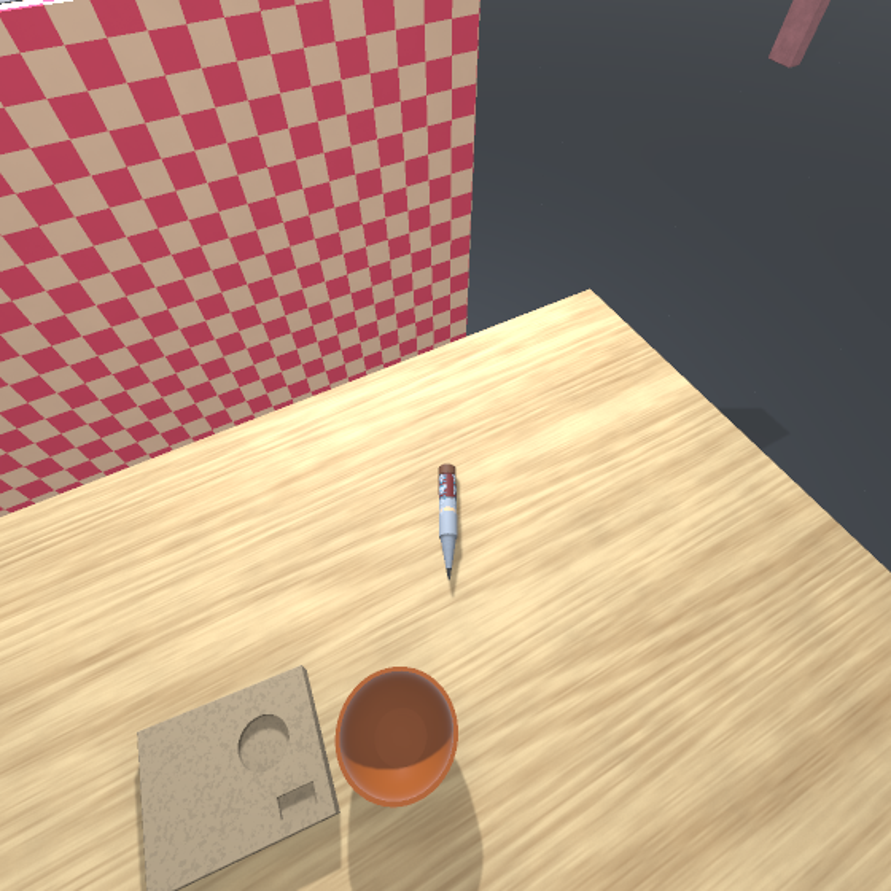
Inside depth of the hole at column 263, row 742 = 6 millimetres
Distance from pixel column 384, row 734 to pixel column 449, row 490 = 197 millimetres
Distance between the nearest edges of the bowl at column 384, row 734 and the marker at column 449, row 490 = 81 millimetres
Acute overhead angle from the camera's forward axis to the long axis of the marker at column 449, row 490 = 0°
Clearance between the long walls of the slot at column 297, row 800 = 13 millimetres
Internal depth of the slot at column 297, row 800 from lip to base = 5 millimetres
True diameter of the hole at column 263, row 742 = 35 millimetres
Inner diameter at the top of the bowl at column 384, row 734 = 75 millimetres
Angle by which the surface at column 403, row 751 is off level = 0°
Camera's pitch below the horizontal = 56°
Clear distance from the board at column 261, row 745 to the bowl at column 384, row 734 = 16 millimetres
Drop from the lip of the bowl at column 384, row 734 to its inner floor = 35 millimetres
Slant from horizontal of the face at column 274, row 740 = 0°
